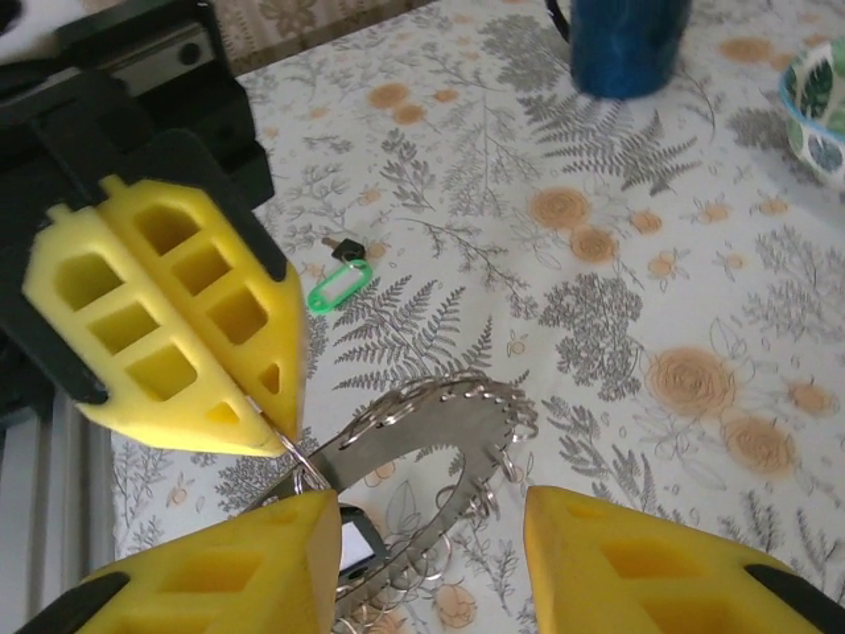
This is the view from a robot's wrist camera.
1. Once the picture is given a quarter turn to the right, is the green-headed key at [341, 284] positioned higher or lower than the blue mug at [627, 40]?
higher
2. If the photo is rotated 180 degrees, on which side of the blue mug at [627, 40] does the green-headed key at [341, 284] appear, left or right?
right
